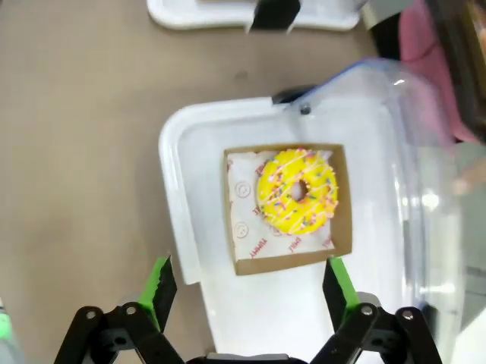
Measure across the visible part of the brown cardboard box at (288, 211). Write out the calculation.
Actual span ≈ 13.3 cm
Endpoints: (281, 144), (294, 267)
Span in pixels = √((294 − 281)² + (267 − 144)²) = 124 px
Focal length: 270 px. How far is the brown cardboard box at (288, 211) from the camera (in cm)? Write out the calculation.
Distance from the camera = focal length × actual span ÷ span in pixels = 270 × 13.3 ÷ 124 = 29.0 cm
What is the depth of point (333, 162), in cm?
30.8
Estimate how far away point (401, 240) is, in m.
0.349
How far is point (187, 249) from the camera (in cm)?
26.4
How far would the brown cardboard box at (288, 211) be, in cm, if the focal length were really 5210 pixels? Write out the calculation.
Distance from the camera = focal length × actual span ÷ span in pixels = 5210 × 13.3 ÷ 124 = 558.8 cm
